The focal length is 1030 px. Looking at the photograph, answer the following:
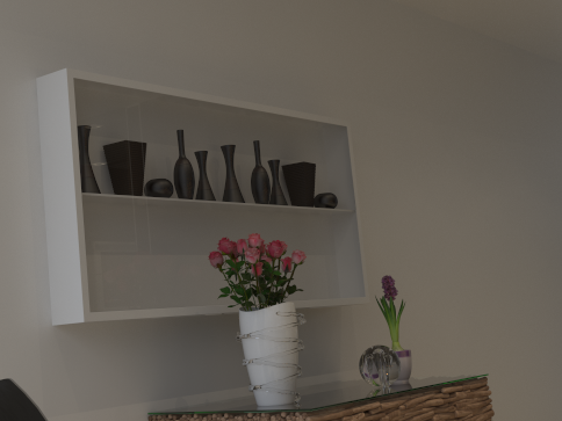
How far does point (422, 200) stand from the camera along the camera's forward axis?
6.10 meters

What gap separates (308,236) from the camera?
4.79 metres

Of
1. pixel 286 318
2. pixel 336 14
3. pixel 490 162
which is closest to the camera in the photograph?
pixel 286 318

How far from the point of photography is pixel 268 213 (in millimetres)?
4566

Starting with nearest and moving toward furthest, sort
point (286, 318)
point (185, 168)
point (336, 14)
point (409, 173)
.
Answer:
1. point (286, 318)
2. point (185, 168)
3. point (336, 14)
4. point (409, 173)

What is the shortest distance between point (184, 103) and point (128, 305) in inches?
35.9

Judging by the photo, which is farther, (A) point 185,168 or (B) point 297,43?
(B) point 297,43

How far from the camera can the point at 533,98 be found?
25.4 feet

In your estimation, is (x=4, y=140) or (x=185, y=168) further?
(x=185, y=168)

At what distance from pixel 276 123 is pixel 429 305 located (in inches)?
70.5

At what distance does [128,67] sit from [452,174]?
2842mm

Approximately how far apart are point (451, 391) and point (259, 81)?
1.69m

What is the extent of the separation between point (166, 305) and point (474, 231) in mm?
3132

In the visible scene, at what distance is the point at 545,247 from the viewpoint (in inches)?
294

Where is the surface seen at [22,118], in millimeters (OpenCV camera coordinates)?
(-946, -336, 3704)

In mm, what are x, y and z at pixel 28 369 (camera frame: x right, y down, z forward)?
(-884, 558, 3567)

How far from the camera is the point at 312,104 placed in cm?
530

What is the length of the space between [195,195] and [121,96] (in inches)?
21.0

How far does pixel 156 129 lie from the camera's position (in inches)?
159

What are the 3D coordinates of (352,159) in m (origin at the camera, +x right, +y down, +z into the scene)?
(0.36, -0.26, 5.21)

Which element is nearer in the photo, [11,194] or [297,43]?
[11,194]

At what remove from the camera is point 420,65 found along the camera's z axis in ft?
20.8

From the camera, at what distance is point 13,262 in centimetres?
358
